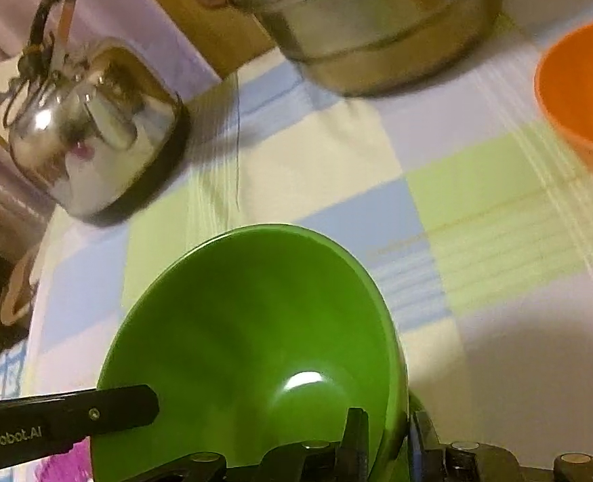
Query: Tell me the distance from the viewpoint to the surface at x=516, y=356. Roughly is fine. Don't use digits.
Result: twenty-nine centimetres
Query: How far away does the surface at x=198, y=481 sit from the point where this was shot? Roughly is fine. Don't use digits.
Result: eight centimetres
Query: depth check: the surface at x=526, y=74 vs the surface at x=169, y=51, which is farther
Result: the surface at x=169, y=51
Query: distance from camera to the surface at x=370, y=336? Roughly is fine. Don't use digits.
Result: eighteen centimetres
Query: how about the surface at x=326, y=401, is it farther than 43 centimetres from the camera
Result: no
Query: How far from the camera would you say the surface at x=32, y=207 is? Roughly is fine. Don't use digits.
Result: one hundred ninety-nine centimetres
